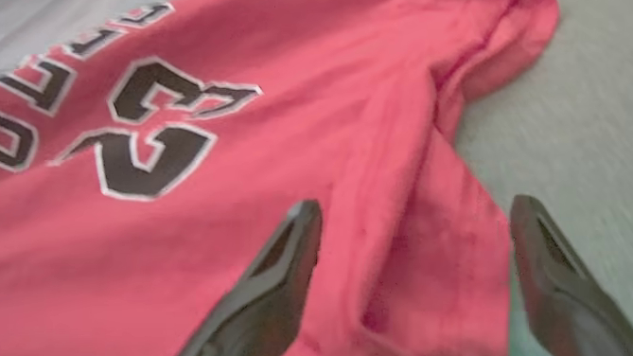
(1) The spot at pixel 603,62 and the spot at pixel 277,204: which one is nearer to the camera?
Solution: spot at pixel 277,204
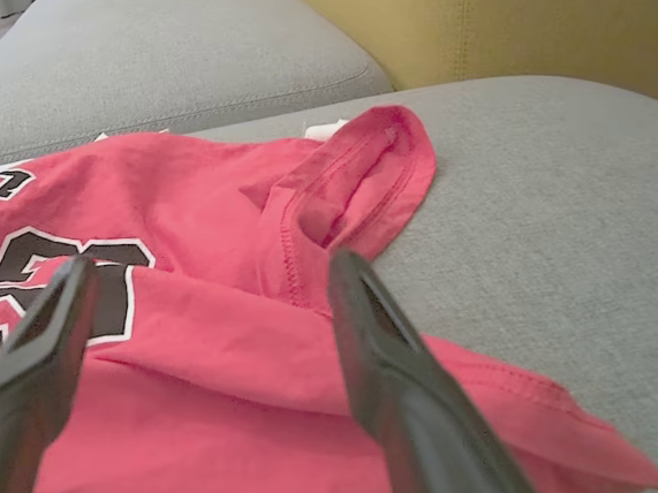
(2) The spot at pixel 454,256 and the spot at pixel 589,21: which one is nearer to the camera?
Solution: spot at pixel 454,256
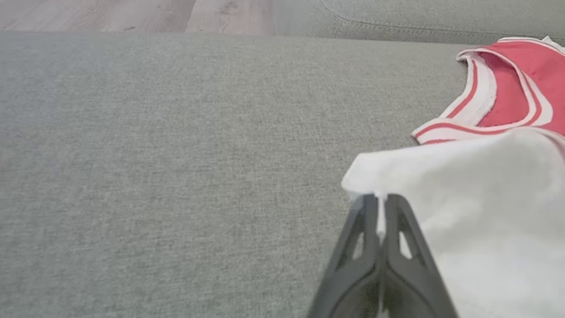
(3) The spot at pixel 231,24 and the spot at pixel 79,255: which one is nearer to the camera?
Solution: spot at pixel 79,255
